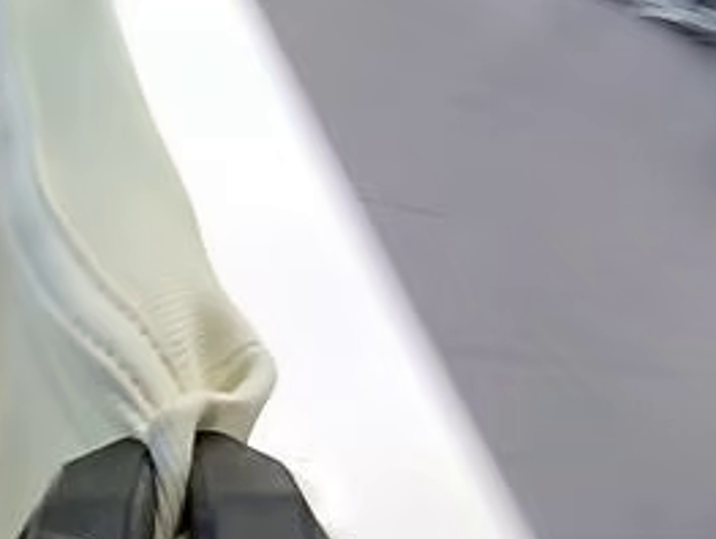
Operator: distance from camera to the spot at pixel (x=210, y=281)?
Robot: 10.8cm.
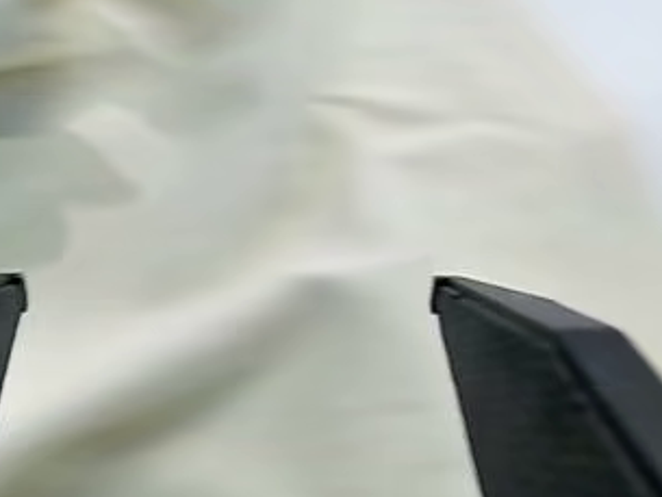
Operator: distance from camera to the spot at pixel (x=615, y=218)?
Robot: 25.9cm.
